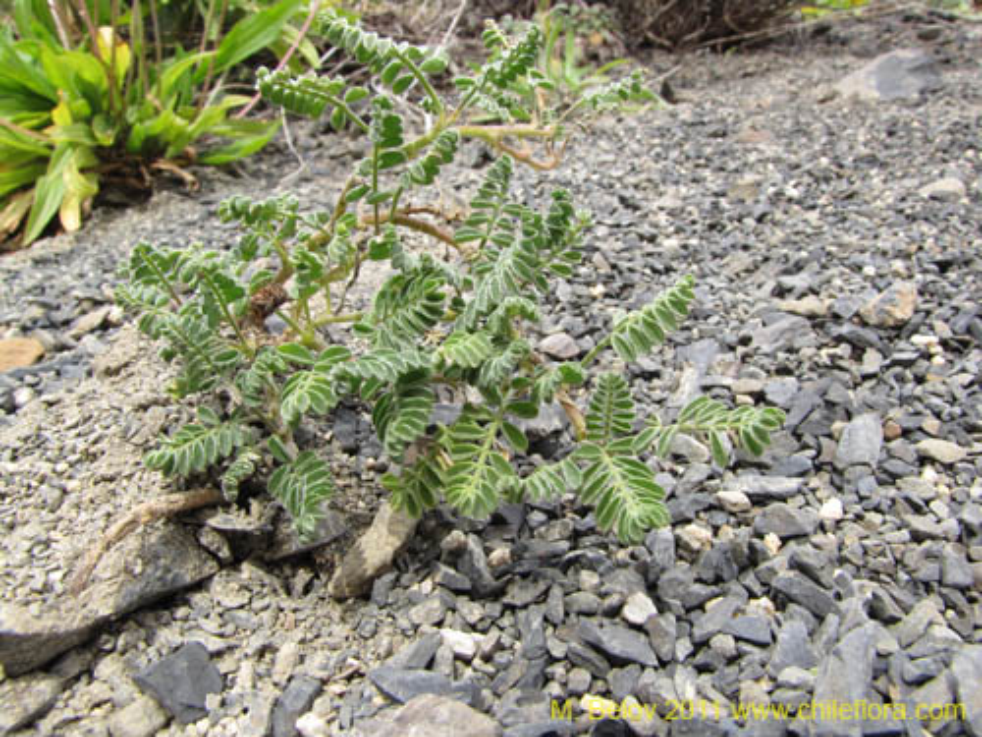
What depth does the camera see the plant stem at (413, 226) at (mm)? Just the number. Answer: 499
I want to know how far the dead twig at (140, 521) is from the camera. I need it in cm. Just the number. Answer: 43.7
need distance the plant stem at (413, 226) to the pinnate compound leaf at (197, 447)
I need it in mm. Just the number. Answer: 133
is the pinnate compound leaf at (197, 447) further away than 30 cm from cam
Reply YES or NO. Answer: YES.
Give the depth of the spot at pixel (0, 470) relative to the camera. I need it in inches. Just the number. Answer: 18.3
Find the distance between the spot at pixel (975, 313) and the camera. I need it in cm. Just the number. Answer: 54.9
